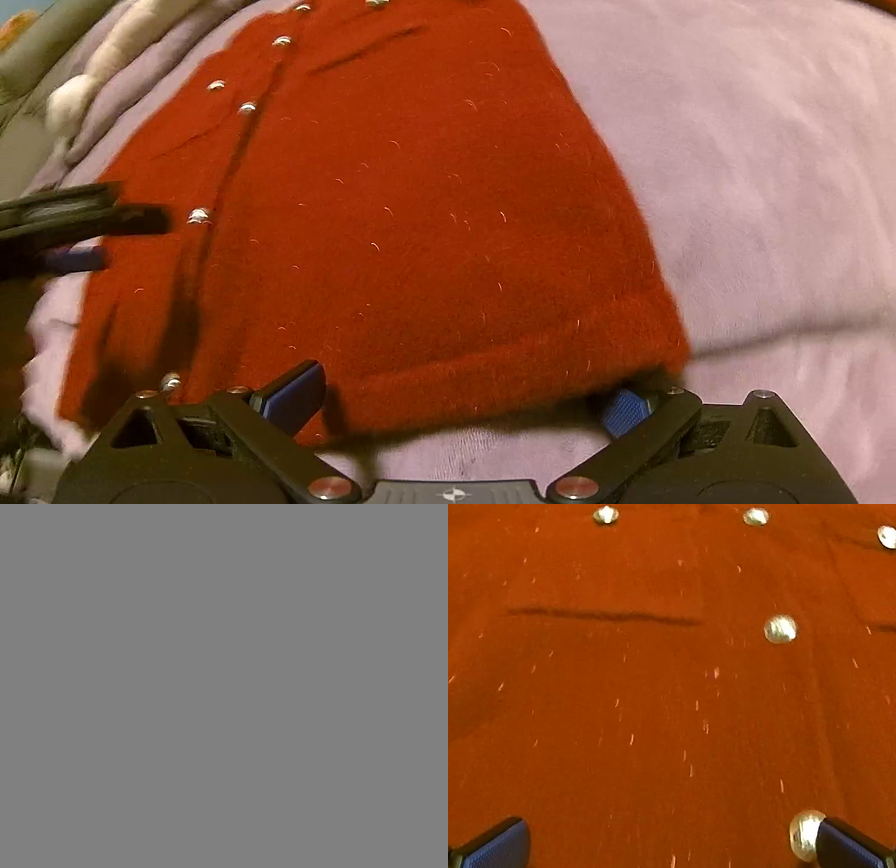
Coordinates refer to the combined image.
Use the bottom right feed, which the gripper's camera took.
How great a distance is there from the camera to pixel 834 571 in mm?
277

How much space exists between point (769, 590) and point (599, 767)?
0.14 meters

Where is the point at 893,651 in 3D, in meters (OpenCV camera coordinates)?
(0.126, -0.021, 0.233)

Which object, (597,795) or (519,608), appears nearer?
(597,795)

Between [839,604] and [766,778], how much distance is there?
5.13 inches

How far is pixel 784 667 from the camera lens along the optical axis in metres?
0.22

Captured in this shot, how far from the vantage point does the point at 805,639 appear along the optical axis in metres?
0.23

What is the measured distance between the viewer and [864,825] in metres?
0.17

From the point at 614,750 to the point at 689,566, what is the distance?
133 millimetres

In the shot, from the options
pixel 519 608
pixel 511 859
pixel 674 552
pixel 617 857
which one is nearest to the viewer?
pixel 511 859

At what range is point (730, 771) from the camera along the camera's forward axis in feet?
0.61

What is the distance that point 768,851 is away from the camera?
6.47 inches

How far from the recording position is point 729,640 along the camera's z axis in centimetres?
23.2

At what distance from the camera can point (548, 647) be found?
0.22 m

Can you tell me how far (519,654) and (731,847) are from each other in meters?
0.14

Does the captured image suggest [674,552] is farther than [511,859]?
Yes

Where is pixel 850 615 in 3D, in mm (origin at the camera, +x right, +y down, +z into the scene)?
(106, -43, 249)

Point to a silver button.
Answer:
[806, 832]
